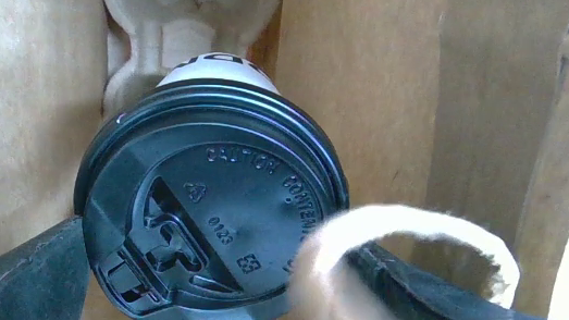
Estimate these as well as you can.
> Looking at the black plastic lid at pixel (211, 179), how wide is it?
approx. 6.7 centimetres
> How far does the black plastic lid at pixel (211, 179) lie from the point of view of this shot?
approx. 13.2 centimetres
